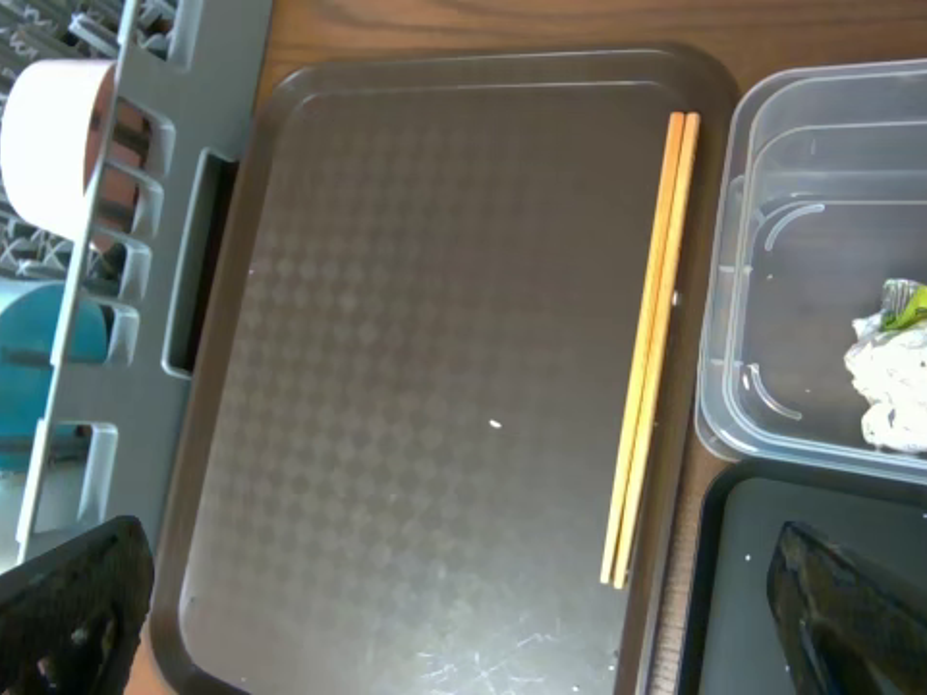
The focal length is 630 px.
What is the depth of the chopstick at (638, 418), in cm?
31.4
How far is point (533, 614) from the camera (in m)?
0.311
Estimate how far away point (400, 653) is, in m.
0.334
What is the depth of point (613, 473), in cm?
30.8
